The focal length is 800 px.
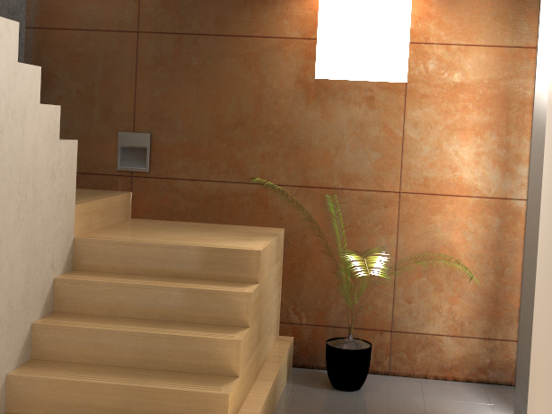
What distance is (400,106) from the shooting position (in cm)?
512

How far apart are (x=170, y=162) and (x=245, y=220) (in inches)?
25.3

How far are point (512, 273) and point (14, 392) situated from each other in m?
3.08

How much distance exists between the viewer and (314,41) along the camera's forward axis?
203 inches

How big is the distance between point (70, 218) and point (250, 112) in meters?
1.47

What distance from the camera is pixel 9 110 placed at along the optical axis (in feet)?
11.8

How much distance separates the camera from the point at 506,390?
5107 mm

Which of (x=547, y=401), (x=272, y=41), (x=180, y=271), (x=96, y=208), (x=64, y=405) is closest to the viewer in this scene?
(x=547, y=401)

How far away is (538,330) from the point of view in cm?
344

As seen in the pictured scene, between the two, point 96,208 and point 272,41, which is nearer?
point 96,208

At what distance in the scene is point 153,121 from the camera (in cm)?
536

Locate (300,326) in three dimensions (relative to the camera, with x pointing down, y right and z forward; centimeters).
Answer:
(79, 16, 535)

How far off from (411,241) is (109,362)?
7.10ft

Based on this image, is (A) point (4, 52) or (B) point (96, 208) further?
(B) point (96, 208)

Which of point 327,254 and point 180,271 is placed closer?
point 180,271

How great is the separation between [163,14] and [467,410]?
315 centimetres

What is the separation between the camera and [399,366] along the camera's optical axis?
5.28 metres

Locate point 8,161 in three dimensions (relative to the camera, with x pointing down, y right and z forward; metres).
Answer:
(-0.21, -1.20, 3.61)

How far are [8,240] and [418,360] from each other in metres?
2.81

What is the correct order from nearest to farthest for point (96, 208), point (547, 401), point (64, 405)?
point (547, 401)
point (64, 405)
point (96, 208)

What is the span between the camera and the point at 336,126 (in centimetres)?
519

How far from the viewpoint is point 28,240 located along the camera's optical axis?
388cm

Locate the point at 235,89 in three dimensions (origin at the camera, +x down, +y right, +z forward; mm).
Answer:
(-781, -268, 5260)
